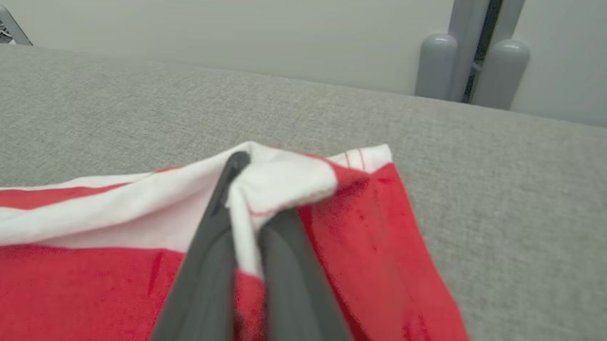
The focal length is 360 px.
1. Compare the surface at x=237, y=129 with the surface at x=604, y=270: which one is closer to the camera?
The surface at x=604, y=270
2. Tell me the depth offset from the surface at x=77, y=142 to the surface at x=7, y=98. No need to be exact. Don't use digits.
Four centimetres
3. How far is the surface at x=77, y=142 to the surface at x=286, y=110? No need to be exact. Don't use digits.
Twelve centimetres
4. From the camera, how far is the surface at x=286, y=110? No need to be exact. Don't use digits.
Nineteen centimetres
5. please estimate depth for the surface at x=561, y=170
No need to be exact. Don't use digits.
Fifteen centimetres
